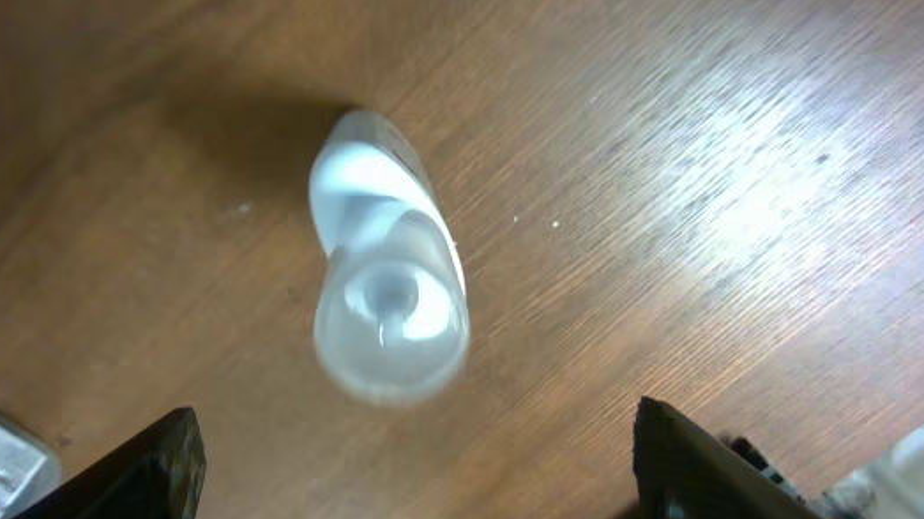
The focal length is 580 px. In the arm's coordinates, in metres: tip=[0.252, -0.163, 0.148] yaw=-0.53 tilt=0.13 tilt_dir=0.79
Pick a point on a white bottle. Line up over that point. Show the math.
White bottle: pixel (391, 316)
Spot straight below the gripper: (390, 319)
Gap right in the image: about 0.001 m
Gap up in the image: about 0.001 m
Image right, in the arm's axes = (cos(yaw), sin(yaw)) = (cos(-0.53), sin(-0.53)) = (0.863, -0.506)
Image up, in the arm's axes = (-sin(yaw), cos(yaw)) = (0.506, 0.863)
Move = gap right * image right + gap up * image up = 0.001 * (0.863, -0.506) + 0.001 * (0.506, 0.863) = (0.001, 0.000) m
New position = tip + move = (0.252, -0.163) + (0.001, 0.000) = (0.253, -0.163) m
Distance to move = sqrt(0.001^2 + 0.000^2) = 0.001 m
Already lined up (within 0.02 m)? 0.001 < 0.02, so yes
